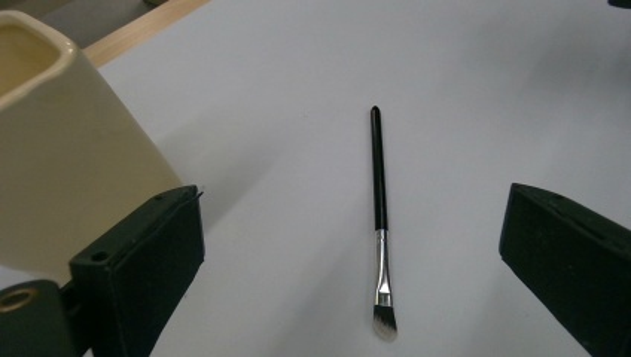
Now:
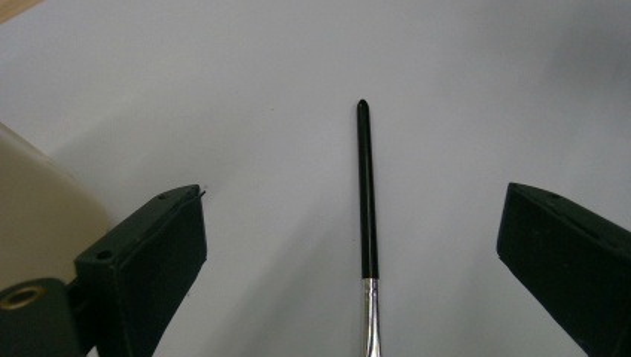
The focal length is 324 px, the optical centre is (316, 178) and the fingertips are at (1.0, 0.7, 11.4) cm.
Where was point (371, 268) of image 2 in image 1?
[382, 223]
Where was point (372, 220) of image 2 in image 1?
[383, 192]
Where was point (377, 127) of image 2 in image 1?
[388, 128]
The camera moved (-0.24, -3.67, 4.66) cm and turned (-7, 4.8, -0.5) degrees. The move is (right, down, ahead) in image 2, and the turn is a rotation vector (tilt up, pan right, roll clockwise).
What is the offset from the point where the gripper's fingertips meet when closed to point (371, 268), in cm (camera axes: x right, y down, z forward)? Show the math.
In image 1: (382, 223)
Lens distortion: small
With the camera's turn undone = (382, 223) rotated by (7, -4.8, 0.5) degrees = (353, 183)
Shift in y = 183 - 268 = -85 px
Pixels from centre = 183 - 178 = 5 px
Depth = (focal length * move down - pixels from centre * move ahead) / shift = (324 * (-3.67) - 5 * 4.66) / (-85) = (-1189.08 - 23.3) / (-85) = -1212.38 / (-85) = 14.3 cm
Right of the camera = (x - centre x) * depth / focal length = (371 - 316) * 14.3 / 324 = 2.4 cm
Down from the camera = (y - centre y) * depth / focal length = (268 - 178) * 14.3 / 324 = 4.0 cm
From the fingertips = (right, down, depth) - fingertips = (2.4, 4.0, 14.3) - (1.0, 0.7, 11.4) = (1.4, 3.3, 2.9) cm
Between the fingers? no
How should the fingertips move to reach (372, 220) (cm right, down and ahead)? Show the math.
In image 1: (383, 192)
Lens distortion: small
With the camera's turn undone = (383, 192) rotated by (7, -4.8, 0.5) degrees = (355, 153)
Shift in y = 153 - 220 = -67 px
Pixels from centre = 153 - 178 = -25 px
Depth = (focal length * move down - pixels from centre * move ahead) / shift = (324 * (-3.67) - (-25) * 4.66) / (-67) = (-1189.08 - (-116.5)) / (-67) = -1072.58 / (-67) = 16.0 cm
Right of the camera = (x - centre x) * depth / focal length = (372 - 316) * 16.0 / 324 = 2.8 cm
Down from the camera = (y - centre y) * depth / focal length = (220 - 178) * 16.0 / 324 = 2.1 cm
From the fingertips = (right, down, depth) - fingertips = (2.8, 2.1, 16.0) - (1.0, 0.7, 11.4) = (1.8, 1.4, 4.6) cm
Between the fingers? no
